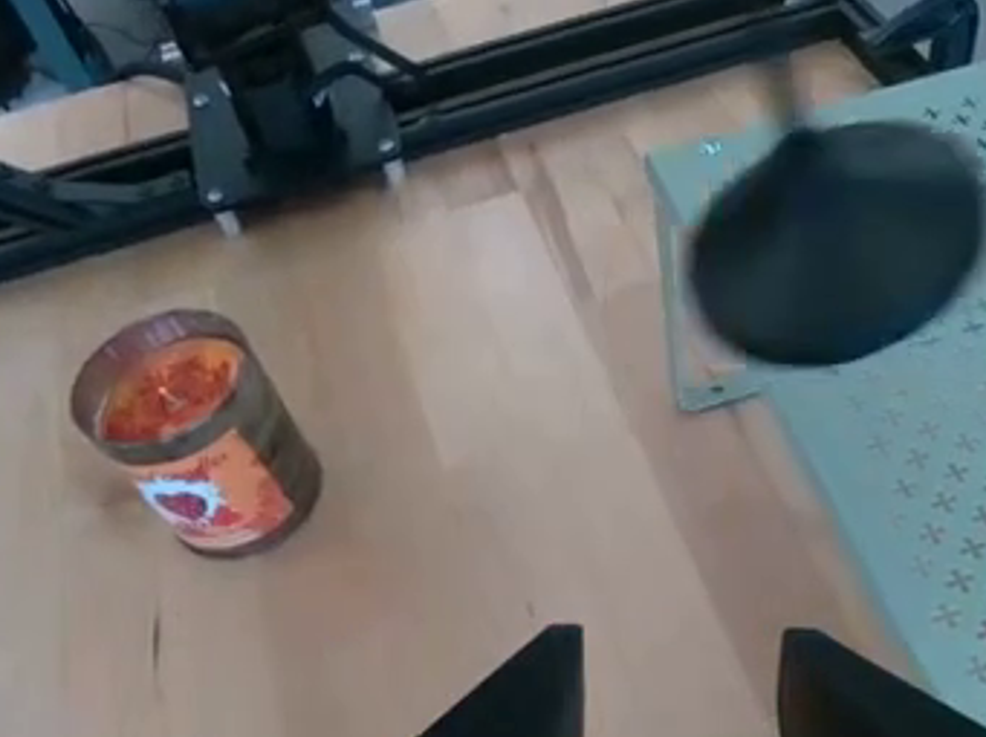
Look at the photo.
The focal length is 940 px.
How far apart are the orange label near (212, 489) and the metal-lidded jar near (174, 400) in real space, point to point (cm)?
4.0 cm
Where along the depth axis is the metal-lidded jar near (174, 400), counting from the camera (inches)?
15.1 in
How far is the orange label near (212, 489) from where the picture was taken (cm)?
39.8 cm
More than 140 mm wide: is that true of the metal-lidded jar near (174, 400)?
no
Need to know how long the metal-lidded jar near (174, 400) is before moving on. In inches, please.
4.4 in
